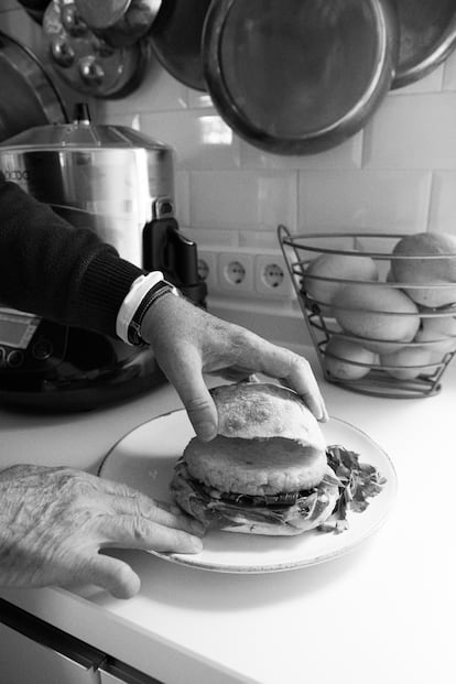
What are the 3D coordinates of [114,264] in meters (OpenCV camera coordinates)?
(-0.12, -0.08, 0.60)

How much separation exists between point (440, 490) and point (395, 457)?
0.23 feet

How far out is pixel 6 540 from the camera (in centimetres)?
42

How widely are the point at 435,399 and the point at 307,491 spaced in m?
0.34

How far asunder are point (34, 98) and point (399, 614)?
1009 millimetres

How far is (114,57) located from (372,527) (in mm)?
853

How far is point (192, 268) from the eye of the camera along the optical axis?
2.45 feet

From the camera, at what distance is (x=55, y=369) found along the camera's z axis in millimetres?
681

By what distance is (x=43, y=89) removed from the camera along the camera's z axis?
103 centimetres

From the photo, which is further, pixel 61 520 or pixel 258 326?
pixel 258 326

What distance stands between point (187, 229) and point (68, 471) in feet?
2.02

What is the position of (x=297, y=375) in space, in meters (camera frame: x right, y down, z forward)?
(0.07, 0.03, 0.54)

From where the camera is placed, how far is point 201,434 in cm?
48

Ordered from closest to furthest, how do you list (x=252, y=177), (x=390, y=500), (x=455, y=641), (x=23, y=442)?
(x=455, y=641)
(x=390, y=500)
(x=23, y=442)
(x=252, y=177)

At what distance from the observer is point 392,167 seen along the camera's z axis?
0.82 m

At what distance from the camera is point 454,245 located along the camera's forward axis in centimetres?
68

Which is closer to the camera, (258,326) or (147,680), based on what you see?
(147,680)

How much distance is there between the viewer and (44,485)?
470 mm

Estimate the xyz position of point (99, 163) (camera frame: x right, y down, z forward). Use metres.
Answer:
(-0.16, -0.22, 0.69)

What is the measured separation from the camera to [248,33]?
31.4 inches

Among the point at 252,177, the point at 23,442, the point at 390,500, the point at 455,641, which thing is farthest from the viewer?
the point at 252,177

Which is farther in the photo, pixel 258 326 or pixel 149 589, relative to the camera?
pixel 258 326

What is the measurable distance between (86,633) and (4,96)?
3.06 ft
